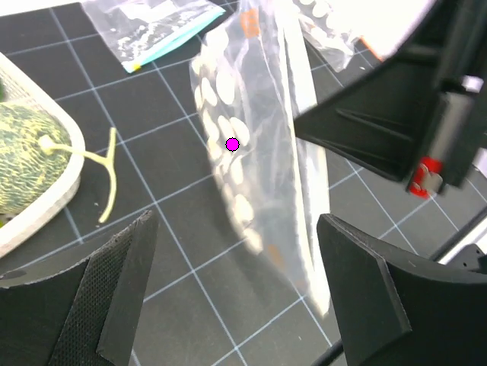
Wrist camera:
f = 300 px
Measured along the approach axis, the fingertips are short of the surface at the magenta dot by 11.7 centimetres.
